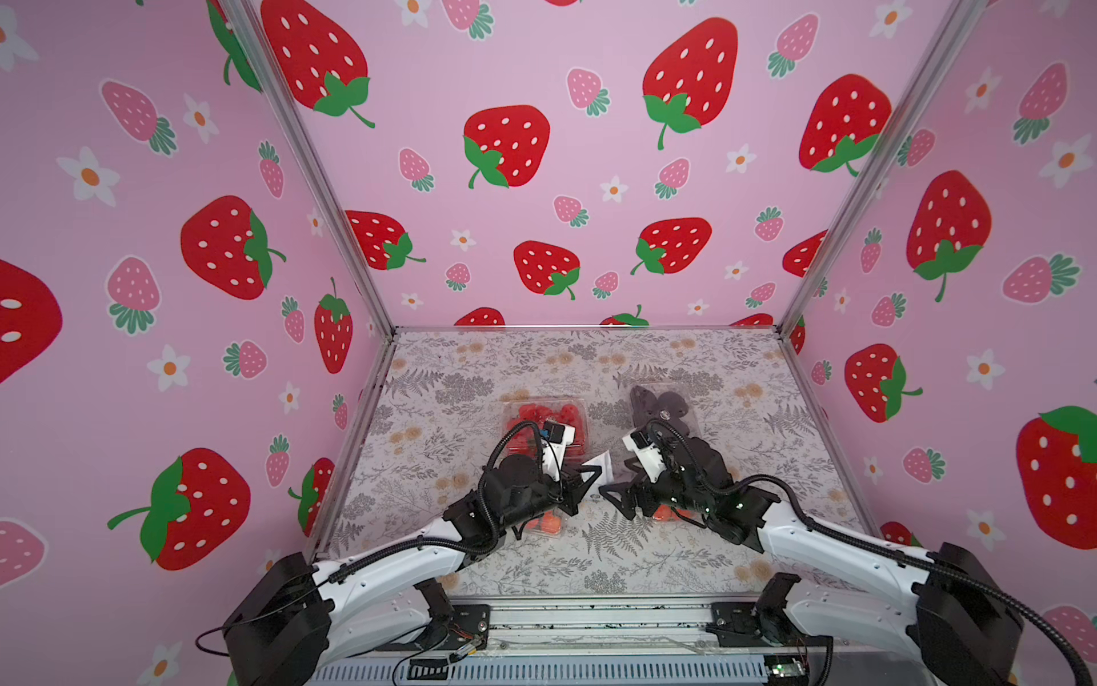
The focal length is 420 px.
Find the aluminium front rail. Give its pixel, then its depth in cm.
(536, 640), 74.6 cm
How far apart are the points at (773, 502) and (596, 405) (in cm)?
53.4
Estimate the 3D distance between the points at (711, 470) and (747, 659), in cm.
39.5
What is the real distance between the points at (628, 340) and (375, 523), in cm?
79.2
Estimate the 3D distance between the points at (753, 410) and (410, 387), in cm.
89.5
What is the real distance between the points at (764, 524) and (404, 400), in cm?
86.7
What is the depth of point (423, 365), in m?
1.16
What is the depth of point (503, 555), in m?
0.84
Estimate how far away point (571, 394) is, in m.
1.09
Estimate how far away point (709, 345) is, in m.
1.21
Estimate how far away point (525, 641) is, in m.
0.74
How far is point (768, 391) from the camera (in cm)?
110.2
